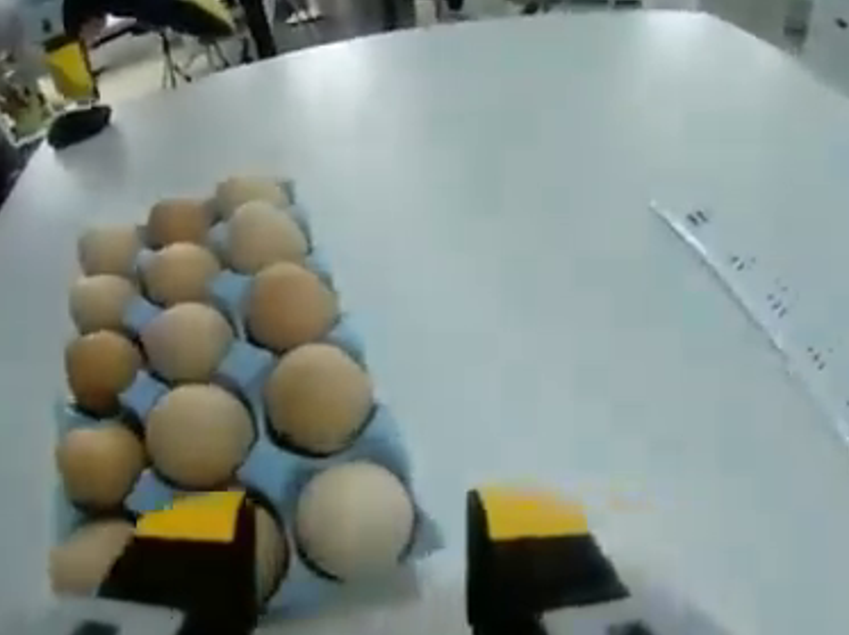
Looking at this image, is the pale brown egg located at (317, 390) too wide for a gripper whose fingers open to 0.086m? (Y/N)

N

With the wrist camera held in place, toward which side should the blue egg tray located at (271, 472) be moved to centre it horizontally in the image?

right

